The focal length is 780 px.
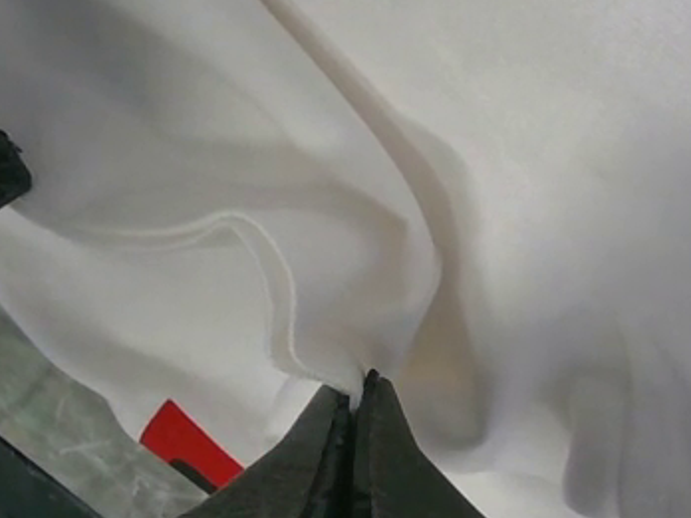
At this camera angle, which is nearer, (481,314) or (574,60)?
(574,60)

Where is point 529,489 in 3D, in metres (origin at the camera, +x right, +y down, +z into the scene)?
(0.043, 0.053, 0.176)

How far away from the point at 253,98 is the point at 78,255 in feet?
0.30

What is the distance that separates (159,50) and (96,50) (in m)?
0.02

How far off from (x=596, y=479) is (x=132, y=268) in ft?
0.43

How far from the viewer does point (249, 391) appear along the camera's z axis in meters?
0.22

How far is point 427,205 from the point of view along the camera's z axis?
0.15 meters

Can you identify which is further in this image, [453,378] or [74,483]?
[74,483]

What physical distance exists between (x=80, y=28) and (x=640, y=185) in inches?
4.77

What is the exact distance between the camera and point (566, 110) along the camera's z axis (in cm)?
12.6

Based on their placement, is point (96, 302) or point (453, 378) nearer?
point (453, 378)

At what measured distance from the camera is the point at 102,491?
0.34 meters

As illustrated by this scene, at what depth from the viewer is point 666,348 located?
136mm

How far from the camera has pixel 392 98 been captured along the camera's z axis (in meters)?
0.14

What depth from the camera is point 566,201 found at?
0.13 meters

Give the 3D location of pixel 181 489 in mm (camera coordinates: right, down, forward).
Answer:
(-61, 86, 291)

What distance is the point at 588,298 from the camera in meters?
0.14

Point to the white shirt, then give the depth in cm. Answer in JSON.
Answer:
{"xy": [394, 300], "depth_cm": 15.5}
